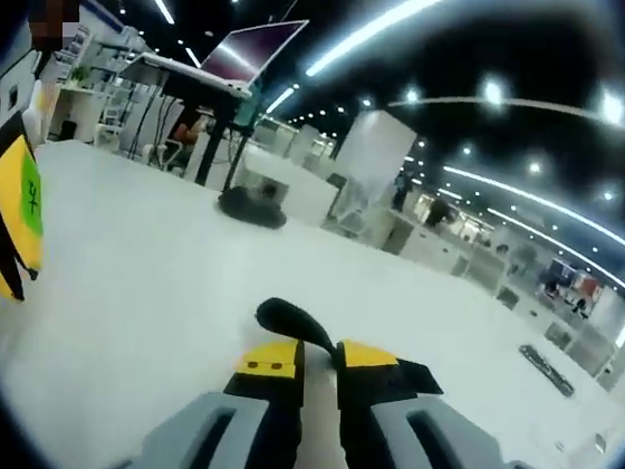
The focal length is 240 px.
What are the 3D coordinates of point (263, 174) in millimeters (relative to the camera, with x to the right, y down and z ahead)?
(-392, -475, 1822)

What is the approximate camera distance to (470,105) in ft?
8.512

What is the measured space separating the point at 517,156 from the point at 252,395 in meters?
4.599

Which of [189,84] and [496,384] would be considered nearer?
[496,384]

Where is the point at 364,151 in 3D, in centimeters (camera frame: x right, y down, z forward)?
(94.3, -153.2, 408.0)

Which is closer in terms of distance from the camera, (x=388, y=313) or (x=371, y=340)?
(x=371, y=340)

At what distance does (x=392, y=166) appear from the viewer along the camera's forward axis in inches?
160.11

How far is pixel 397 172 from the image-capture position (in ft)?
13.315

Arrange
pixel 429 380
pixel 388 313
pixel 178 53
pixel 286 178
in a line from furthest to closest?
pixel 178 53, pixel 286 178, pixel 388 313, pixel 429 380

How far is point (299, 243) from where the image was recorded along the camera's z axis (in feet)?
1.026

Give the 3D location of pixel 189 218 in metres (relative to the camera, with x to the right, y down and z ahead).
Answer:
(-0.132, -0.016, 0.228)

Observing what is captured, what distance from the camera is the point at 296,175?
6.205 ft

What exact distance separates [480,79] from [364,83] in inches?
86.93

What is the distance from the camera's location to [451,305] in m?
0.337

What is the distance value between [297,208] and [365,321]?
1772 millimetres

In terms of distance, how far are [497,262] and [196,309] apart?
2.159 meters

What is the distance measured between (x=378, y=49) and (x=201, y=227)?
3.633 m

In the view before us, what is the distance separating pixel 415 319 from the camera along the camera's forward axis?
0.772 feet

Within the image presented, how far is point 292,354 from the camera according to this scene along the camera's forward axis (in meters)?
0.088

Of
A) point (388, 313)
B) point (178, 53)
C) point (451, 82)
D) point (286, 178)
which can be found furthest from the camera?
point (178, 53)

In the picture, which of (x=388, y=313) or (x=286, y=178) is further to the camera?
(x=286, y=178)

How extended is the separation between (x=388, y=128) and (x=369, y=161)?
2.518 ft

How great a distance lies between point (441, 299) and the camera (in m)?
0.342
